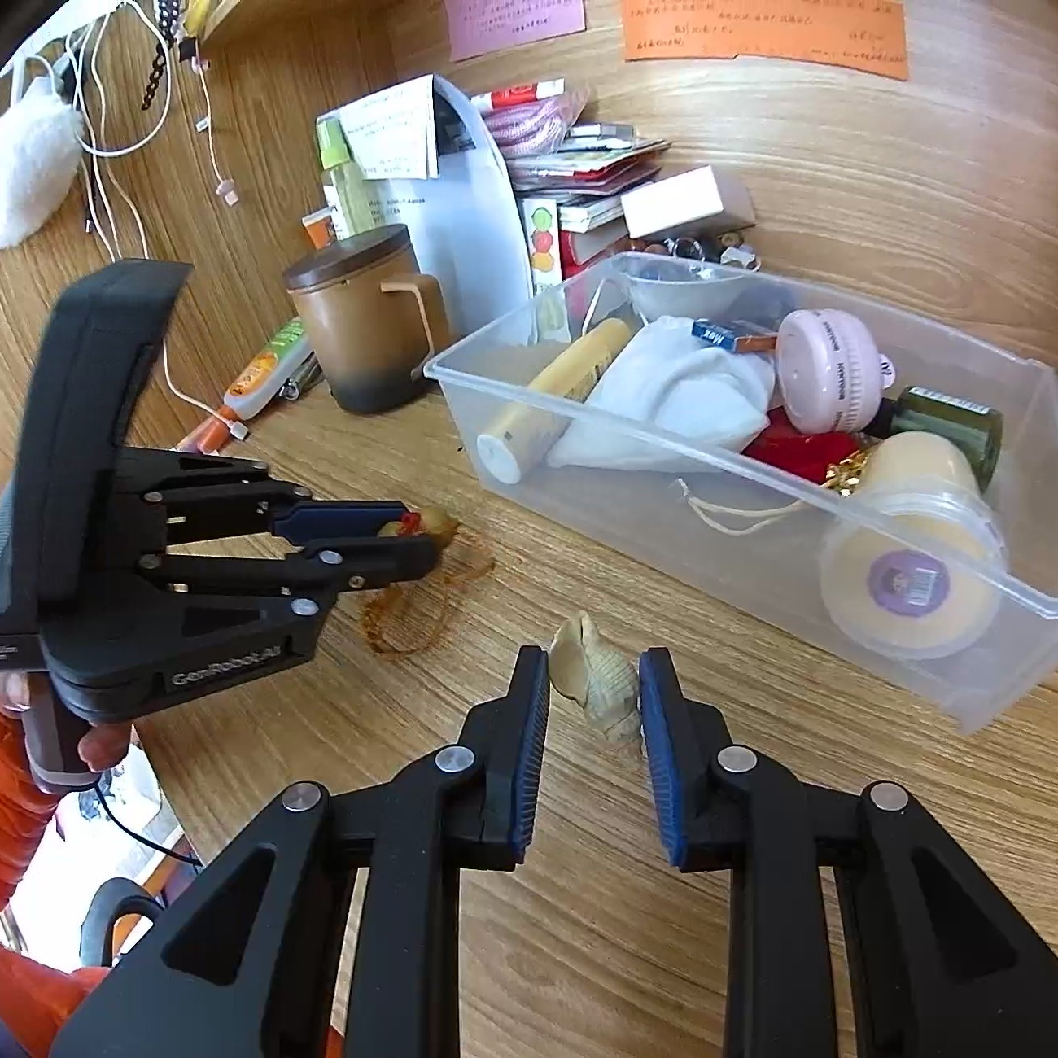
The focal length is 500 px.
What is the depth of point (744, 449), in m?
0.219
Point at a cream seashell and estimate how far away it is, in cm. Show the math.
Position in the image: (585, 666)
Endpoints: (575, 702), (625, 657)
Size in the image = √((625 - 575)² + (702 - 657)²) = 67 px
True size ≈ 1.6 cm
Distance from the camera = focal length · true size / size in the image = 500 · 1.6 / 67 = 11.9 cm
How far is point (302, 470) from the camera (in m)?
0.290
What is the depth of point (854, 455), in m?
0.202
